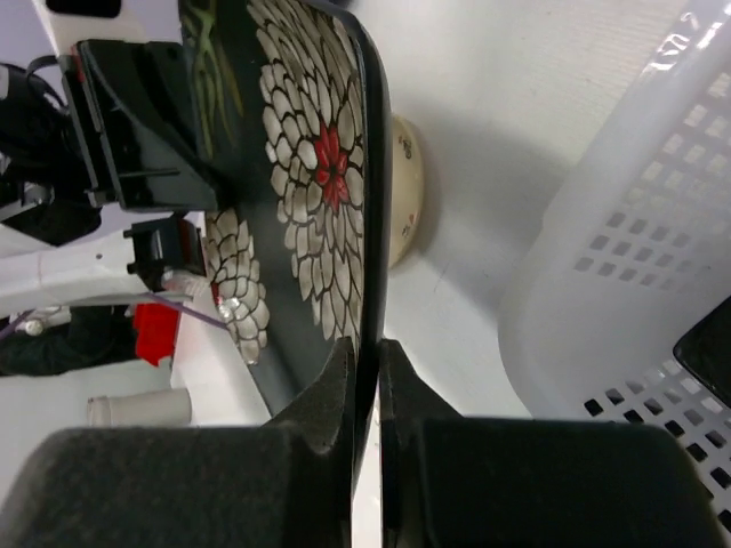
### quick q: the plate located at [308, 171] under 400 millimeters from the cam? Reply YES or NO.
YES

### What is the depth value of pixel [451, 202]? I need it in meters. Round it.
about 0.35 meters

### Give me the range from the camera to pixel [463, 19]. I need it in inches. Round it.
about 13 inches

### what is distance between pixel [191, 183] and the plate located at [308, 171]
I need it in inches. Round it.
about 5 inches

